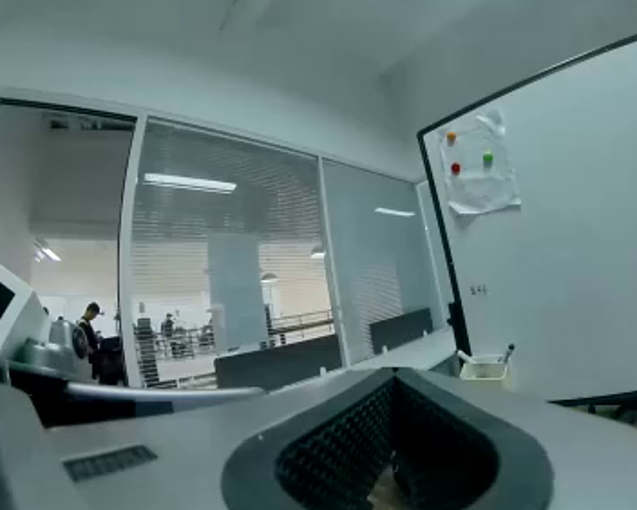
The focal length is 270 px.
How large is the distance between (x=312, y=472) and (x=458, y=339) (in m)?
0.748

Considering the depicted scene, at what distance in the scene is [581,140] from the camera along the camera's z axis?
0.416 metres

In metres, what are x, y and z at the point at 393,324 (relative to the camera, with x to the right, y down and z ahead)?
(0.584, 0.569, 2.100)

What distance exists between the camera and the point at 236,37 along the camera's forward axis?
1.893 m

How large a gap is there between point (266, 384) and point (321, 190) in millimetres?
1346

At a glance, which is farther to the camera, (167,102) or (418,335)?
(418,335)

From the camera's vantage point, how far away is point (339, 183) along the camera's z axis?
2.134 metres

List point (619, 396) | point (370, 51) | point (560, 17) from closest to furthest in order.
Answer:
point (619, 396) → point (560, 17) → point (370, 51)

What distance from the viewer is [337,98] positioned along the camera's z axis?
2.338m

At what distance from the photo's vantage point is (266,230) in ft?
5.805

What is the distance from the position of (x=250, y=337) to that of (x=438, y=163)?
1.344 meters

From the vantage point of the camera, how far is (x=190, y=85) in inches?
65.34

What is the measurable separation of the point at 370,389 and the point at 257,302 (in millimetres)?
1610

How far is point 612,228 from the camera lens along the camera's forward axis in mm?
374

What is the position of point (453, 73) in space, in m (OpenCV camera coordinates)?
(1.177, -1.746, 2.046)

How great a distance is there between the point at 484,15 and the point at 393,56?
1015 millimetres

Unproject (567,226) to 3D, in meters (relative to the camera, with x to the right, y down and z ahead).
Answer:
(0.567, -0.063, 0.458)

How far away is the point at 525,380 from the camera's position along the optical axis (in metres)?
0.531

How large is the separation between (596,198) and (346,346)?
1667 millimetres

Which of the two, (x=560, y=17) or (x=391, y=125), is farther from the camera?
(x=391, y=125)

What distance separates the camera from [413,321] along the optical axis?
2237 mm

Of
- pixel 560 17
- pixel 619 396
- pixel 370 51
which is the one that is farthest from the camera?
pixel 370 51

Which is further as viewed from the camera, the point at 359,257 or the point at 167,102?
the point at 359,257
